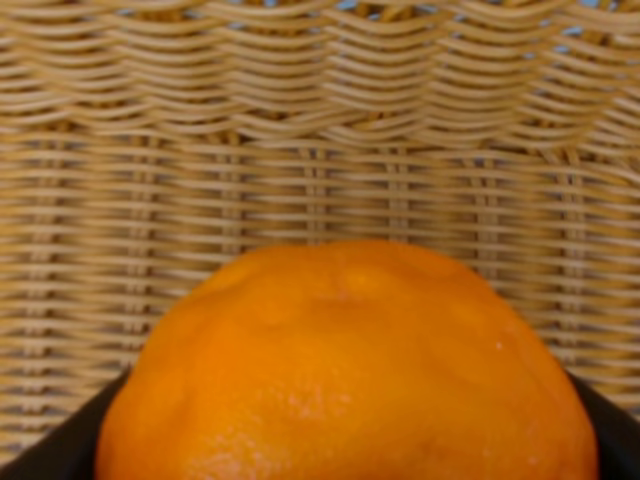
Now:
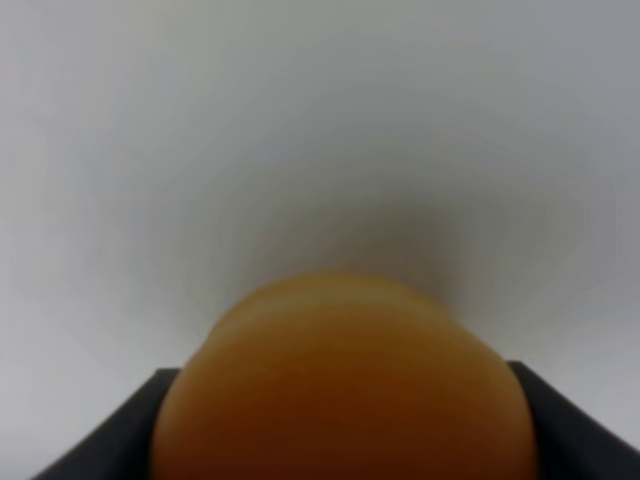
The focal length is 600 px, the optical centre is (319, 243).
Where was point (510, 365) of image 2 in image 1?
on the gripper
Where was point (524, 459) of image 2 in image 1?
on the gripper
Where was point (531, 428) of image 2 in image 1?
on the gripper
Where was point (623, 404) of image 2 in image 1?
out of view
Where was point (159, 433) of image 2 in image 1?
on the gripper
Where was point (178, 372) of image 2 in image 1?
on the gripper
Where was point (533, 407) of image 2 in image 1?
on the gripper
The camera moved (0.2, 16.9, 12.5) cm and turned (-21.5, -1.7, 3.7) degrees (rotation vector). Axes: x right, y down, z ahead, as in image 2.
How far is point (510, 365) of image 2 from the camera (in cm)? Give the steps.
In image 1: it moves with the camera, so can't triangulate
Depth by eye ≈ 11.3 cm
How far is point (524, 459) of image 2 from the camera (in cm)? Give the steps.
In image 1: it moves with the camera, so can't triangulate
Depth by eye ≈ 9.4 cm
